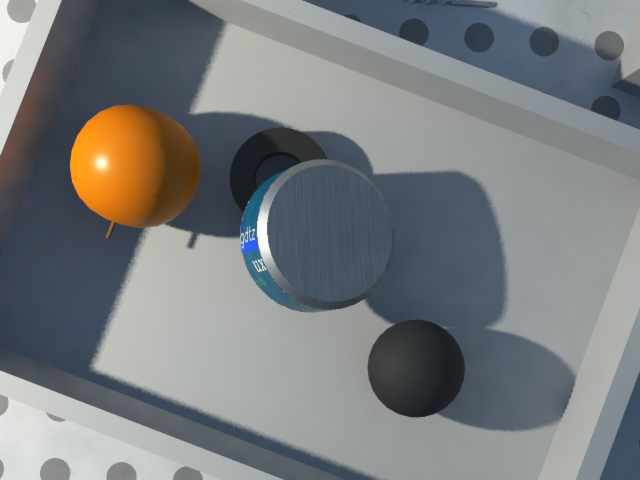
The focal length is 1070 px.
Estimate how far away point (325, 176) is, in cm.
59.7
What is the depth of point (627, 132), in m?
0.586
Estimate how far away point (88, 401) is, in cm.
58.6
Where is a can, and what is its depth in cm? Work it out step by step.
Location: (317, 236)
Opposite edges: (249, 272), (386, 203)
Size in the image = sqrt((386 - 249)^2 + (272 - 203)^2) = 153 px
Physical size: about 8.8 cm
Distance = focal length * physical size / size in the image = 1070 * 8.8 / 153 = 61.5 cm
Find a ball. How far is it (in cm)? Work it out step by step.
Location: (416, 368)
Opposite edges: (368, 368), (464, 368)
Size in the image = 464 - 368 = 96 px
Physical size: about 5.5 cm
Distance = focal length * physical size / size in the image = 1070 * 5.5 / 96 = 61.3 cm
